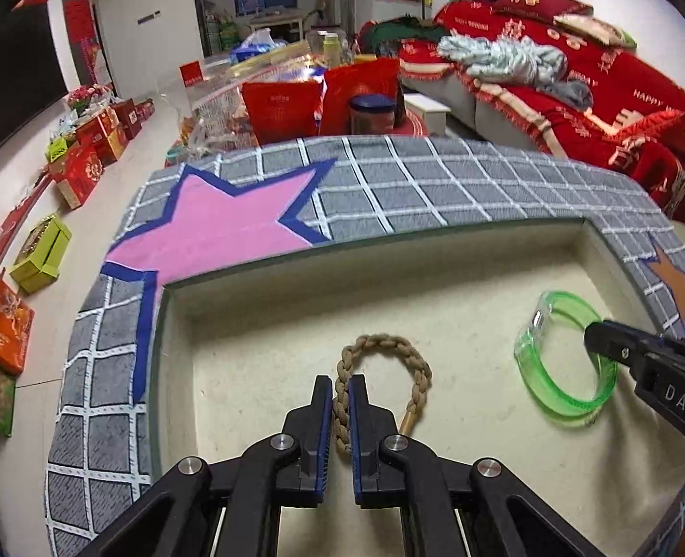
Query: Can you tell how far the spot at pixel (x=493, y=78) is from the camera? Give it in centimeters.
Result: 100.6
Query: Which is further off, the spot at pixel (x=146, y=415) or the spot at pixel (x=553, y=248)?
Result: spot at pixel (x=553, y=248)
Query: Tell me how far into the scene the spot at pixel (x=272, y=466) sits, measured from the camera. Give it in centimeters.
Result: 6.4
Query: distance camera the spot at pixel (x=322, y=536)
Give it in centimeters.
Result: 8.8
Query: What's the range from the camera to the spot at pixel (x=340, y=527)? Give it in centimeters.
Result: 9.1
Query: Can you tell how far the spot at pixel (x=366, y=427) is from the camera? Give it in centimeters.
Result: 8.3
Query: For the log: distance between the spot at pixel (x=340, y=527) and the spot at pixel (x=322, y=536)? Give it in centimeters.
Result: 0.9
